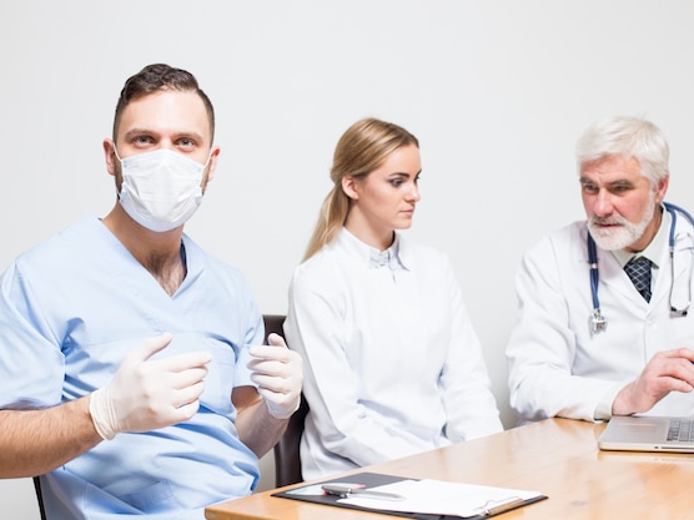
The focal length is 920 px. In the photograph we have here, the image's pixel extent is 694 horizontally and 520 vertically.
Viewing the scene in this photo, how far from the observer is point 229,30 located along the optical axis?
2.59m

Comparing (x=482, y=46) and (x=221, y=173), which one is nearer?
(x=221, y=173)

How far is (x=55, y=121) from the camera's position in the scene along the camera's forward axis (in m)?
2.27

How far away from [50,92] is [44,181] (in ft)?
0.72

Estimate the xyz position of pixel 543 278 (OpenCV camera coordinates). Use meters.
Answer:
(0.53, 0.05, 2.51)

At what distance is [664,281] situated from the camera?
2382mm

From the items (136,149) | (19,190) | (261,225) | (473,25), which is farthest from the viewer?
(473,25)

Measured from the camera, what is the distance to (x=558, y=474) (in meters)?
1.46

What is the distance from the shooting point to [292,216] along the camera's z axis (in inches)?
108

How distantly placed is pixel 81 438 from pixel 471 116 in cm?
209

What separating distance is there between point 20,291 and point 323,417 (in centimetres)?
94

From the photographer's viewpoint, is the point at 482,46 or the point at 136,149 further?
the point at 482,46

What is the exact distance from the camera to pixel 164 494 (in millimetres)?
1578

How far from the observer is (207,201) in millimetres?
2575

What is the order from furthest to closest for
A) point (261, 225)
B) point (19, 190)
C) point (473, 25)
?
point (473, 25) → point (261, 225) → point (19, 190)

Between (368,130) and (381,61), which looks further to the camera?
(381,61)

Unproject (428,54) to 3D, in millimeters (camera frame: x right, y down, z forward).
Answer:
(272, -687, 3069)

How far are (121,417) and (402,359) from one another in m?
1.11

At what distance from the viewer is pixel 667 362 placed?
1943 millimetres

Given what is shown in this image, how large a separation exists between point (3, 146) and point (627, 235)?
5.17 ft

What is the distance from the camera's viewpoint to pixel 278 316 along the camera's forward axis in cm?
237

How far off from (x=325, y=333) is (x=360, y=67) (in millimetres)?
998

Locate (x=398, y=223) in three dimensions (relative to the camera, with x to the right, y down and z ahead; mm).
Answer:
(138, -96, 2450)
